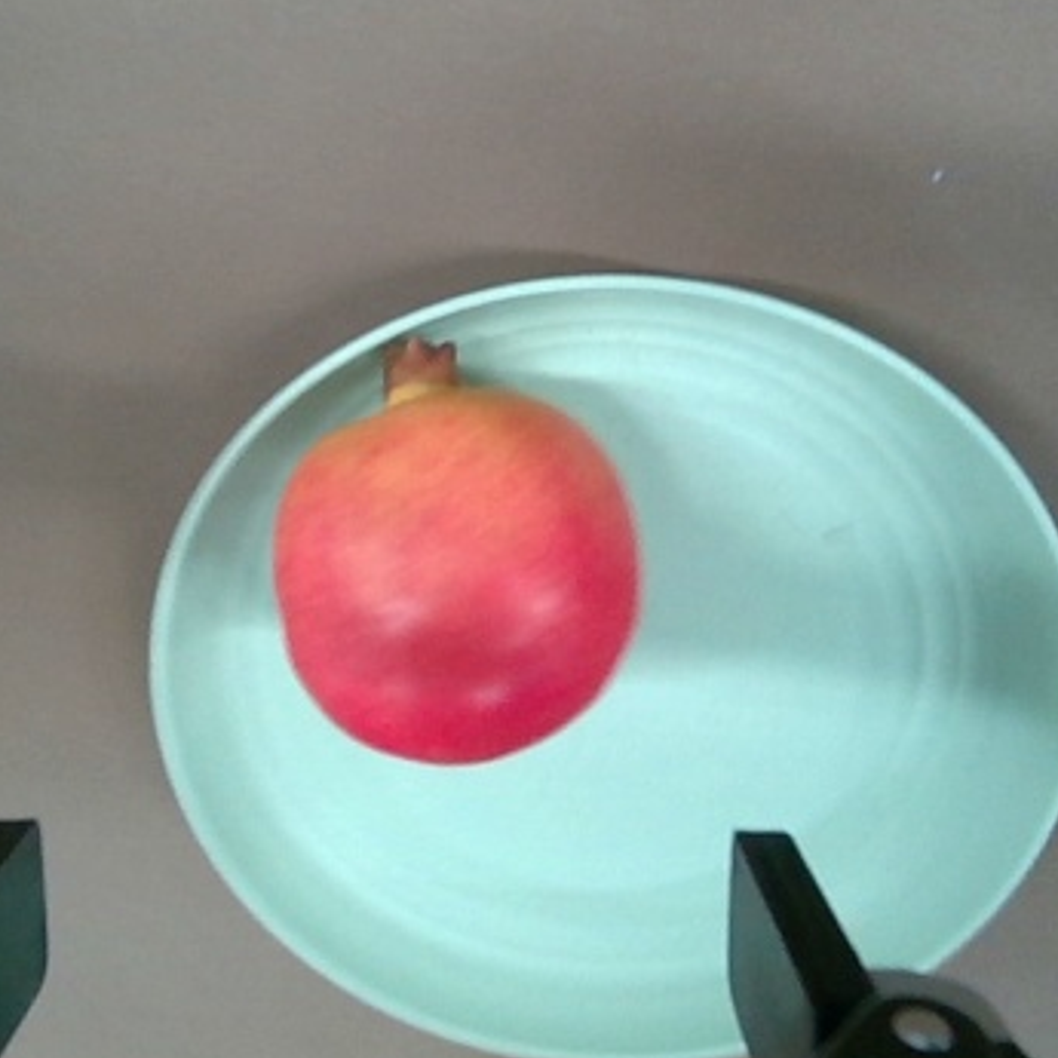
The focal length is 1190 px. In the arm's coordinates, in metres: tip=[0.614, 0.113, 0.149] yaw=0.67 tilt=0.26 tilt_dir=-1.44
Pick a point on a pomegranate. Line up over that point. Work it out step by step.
Pomegranate: pixel (458, 553)
Spot straight below the gripper: (469, 600)
Offset right in the picture ≈ -0.002 m
Offset up in the picture ≈ 0.008 m
Picture right, in the arm's axes = (cos(yaw), sin(yaw)) = (cos(0.67), sin(0.67)) = (0.784, 0.621)
Picture up, in the arm's axes = (-sin(yaw), cos(yaw)) = (-0.621, 0.784)
Move = offset right × picture right + offset up × picture up = -0.002 × (0.784, 0.621) + 0.008 × (-0.621, 0.784) = (-0.007, 0.005) m
Goal = tip + move = (0.614, 0.113) + (-0.007, 0.005) = (0.607, 0.118) m
Distance to move = √((-0.007)² + 0.005²) = 0.009 m
Lined up before moving (within 0.02 m)? 0.009 < 0.02, so yes
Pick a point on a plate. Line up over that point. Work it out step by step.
Plate: pixel (854, 676)
Spot straight below the gripper: (469, 600)
Offset right in the picture ≈ 0.091 m
Offset up in the picture ≈ -0.054 m
Picture right, in the arm's axes = (cos(yaw), sin(yaw)) = (cos(0.67), sin(0.67)) = (0.784, 0.621)
Picture up, in the arm's axes = (-sin(yaw), cos(yaw)) = (-0.621, 0.784)
Move = offset right × picture right + offset up × picture up = 0.091 × (0.784, 0.621) + (-0.054) × (-0.621, 0.784) = (0.105, 0.014) m
Goal = tip + move = (0.614, 0.113) + (0.105, 0.014) = (0.719, 0.127) m
Distance to move = √(0.105² + 0.014²) = 0.106 m
Lined up before moving (within 0.02 m)? 0.106 ≥ 0.02, so no
